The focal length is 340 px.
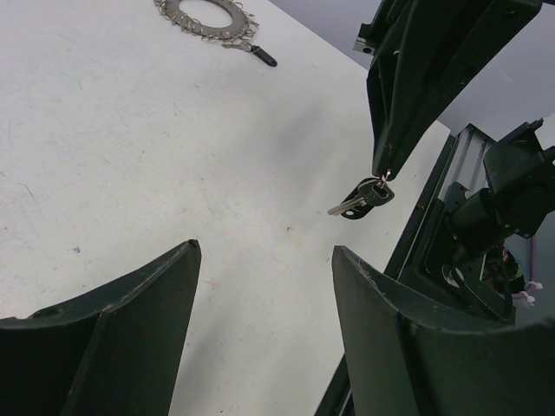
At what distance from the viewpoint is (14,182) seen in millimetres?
276

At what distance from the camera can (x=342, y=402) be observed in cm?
27.3

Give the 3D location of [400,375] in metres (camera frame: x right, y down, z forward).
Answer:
(0.025, 0.032, 0.067)

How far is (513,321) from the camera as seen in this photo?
0.383m

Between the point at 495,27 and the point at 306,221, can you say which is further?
the point at 306,221

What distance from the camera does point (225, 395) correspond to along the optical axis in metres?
0.243

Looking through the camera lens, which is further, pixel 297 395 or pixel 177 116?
pixel 177 116

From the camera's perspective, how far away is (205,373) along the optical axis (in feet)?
0.810

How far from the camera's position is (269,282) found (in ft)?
1.008

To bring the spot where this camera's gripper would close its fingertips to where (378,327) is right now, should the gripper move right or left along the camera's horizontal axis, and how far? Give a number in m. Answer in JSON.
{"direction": "right", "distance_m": 0.030}

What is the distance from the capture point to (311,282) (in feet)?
1.061

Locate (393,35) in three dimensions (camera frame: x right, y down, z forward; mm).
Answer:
(73, -109, 209)

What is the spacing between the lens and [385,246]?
386 millimetres

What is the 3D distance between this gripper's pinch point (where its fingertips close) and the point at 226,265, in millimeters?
160

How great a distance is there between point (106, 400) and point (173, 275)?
0.046 metres

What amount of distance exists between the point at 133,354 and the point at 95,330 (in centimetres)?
2.1

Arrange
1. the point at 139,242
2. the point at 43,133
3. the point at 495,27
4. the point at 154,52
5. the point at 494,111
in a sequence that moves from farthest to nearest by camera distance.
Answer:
1. the point at 494,111
2. the point at 154,52
3. the point at 43,133
4. the point at 139,242
5. the point at 495,27

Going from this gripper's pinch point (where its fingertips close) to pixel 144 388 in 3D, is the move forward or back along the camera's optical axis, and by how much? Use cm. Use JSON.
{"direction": "back", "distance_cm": 5.8}

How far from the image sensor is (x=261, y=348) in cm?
27.1

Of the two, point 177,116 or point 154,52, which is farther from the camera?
point 154,52

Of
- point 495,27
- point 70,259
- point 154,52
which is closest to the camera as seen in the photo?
point 495,27

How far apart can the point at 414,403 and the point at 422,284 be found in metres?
0.337

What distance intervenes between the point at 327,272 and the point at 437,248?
15.5 centimetres

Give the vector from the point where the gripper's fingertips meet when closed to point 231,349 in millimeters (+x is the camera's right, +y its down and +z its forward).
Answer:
(-29, 89, 113)

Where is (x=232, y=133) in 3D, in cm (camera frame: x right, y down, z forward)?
(-5.0, -9.3, 40.3)

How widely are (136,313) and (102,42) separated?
438 mm

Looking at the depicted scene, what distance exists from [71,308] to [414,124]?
0.672 feet
